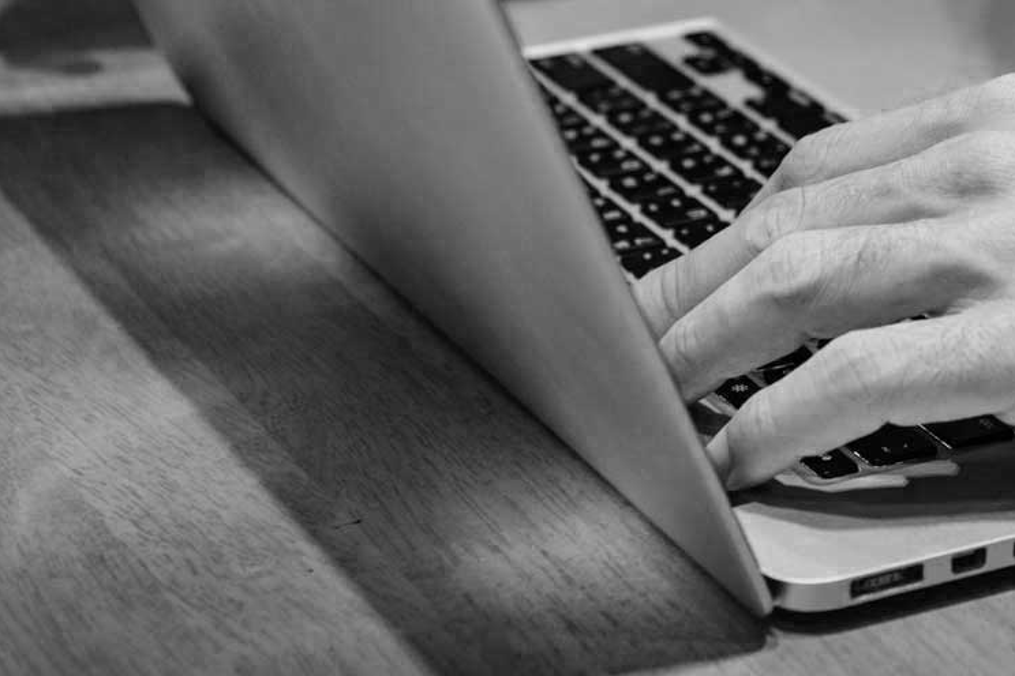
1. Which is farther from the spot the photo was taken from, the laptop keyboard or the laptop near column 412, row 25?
The laptop keyboard.
